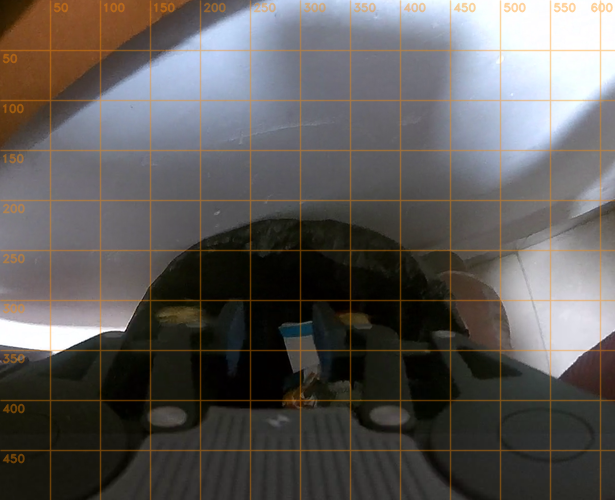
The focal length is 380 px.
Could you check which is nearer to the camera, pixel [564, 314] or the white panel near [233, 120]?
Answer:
white panel near [233, 120]
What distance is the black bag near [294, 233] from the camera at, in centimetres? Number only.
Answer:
25.5
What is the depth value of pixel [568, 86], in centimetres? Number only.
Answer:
18.6
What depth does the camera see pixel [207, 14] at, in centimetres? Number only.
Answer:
10.6
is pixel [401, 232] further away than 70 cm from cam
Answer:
No.
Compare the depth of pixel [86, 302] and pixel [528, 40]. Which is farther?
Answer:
pixel [86, 302]
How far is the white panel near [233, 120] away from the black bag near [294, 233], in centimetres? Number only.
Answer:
10.6
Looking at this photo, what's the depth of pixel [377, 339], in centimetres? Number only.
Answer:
8.9
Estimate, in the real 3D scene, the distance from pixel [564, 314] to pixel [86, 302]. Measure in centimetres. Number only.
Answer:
67.2
